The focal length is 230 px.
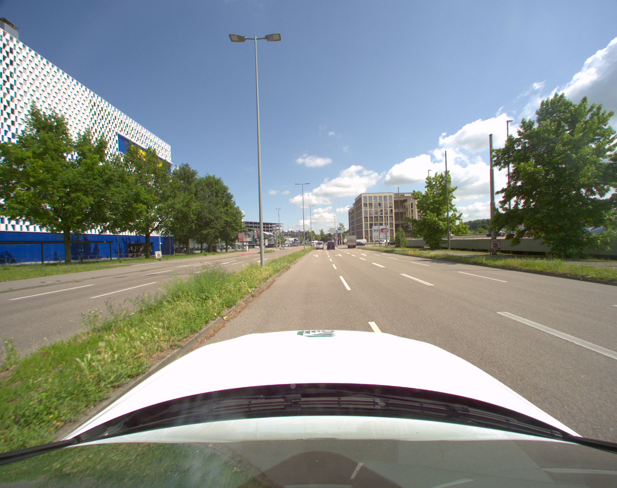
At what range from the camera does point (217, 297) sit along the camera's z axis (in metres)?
5.48

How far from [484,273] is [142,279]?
16567 mm

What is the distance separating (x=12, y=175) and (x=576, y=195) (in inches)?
1672

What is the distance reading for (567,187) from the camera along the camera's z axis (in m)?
13.5

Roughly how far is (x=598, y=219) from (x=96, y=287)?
2619 cm

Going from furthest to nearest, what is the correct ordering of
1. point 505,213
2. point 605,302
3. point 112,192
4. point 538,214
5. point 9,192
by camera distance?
point 112,192 > point 9,192 > point 505,213 > point 538,214 > point 605,302

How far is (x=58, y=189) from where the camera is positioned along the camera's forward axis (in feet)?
64.0

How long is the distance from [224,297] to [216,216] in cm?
4513

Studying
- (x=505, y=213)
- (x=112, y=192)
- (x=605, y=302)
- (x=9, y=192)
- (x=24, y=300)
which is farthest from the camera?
(x=112, y=192)

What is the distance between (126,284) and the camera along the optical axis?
10.3 m

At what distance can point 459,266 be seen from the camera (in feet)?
44.8

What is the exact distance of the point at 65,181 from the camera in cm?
2006

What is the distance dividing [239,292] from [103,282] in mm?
11235

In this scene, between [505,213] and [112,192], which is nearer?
[505,213]

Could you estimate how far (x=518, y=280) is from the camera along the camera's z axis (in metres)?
8.72

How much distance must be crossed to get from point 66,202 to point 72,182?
208 centimetres

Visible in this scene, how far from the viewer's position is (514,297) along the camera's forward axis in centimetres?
612

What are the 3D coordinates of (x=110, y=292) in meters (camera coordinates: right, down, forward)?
(-7.55, 1.81, 8.61)

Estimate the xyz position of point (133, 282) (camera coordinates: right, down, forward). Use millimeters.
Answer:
(-8561, 1867, 11006)

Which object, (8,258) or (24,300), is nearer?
(24,300)

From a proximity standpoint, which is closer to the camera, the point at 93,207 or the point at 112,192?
the point at 93,207

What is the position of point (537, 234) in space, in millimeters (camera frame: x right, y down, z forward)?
(14513, -549, 14893)

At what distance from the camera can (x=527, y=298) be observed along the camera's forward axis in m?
6.02
